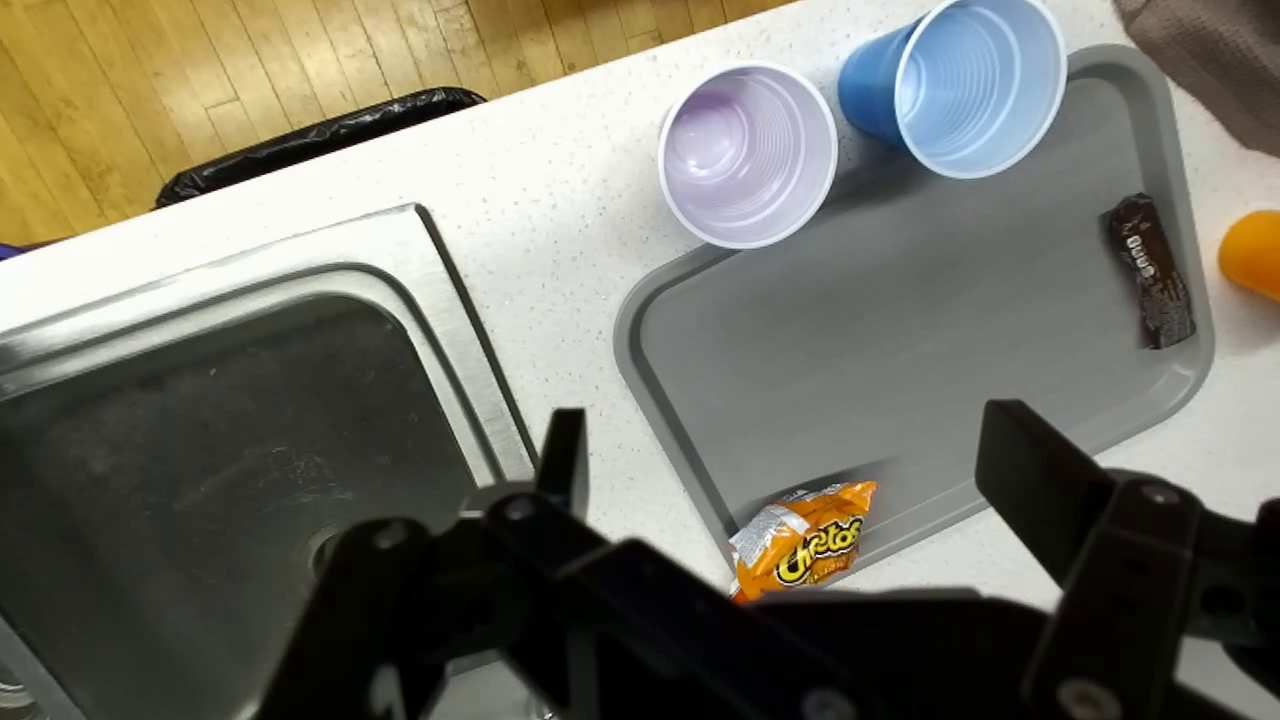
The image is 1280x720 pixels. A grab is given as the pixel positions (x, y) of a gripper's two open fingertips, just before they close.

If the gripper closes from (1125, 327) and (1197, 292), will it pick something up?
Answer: Yes

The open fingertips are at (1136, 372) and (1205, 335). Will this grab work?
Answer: No

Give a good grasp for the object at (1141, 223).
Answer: [[1115, 293], [1178, 258]]

